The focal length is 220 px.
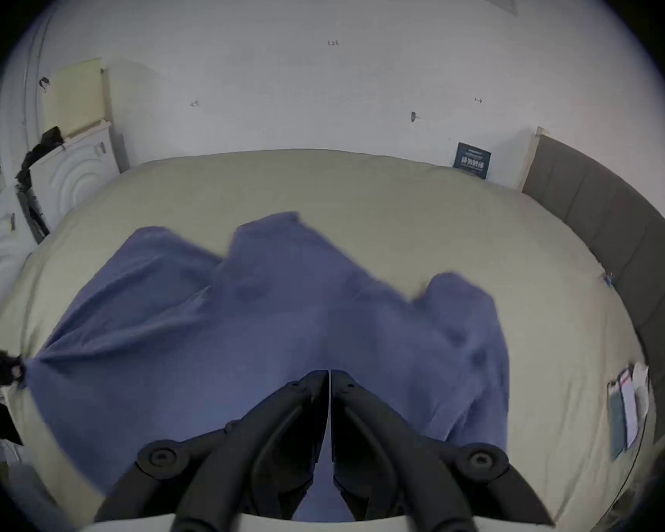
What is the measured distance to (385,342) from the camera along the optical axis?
0.193 m

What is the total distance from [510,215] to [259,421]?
65.7 cm

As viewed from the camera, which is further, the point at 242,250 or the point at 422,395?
the point at 242,250

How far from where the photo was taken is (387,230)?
13.16 inches

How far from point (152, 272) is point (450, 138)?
1045 millimetres

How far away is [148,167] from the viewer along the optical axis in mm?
747

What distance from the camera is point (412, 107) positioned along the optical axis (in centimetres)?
68.2

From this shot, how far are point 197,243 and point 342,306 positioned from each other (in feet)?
0.773

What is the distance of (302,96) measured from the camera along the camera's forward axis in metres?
0.697

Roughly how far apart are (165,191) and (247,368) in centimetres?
56.2

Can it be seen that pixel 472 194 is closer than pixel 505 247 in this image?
No

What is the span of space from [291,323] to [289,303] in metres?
0.025

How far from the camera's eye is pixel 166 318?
18.9 centimetres

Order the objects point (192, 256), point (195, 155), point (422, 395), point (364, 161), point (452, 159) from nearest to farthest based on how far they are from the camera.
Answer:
point (422, 395) → point (192, 256) → point (364, 161) → point (452, 159) → point (195, 155)

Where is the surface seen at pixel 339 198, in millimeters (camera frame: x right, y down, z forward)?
(13, -130, 412)

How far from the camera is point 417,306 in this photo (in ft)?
0.736

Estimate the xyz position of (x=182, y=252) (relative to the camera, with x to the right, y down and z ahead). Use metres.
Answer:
(-0.213, -0.022, 0.263)

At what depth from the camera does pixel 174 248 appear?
26.7cm

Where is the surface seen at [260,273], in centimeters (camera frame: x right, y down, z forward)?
(-8.3, 0.9, 24.4)

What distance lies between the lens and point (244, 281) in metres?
0.234

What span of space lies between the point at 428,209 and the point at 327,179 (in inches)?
9.56

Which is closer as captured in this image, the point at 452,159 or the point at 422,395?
the point at 422,395

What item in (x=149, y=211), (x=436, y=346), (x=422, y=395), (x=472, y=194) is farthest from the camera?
(x=472, y=194)
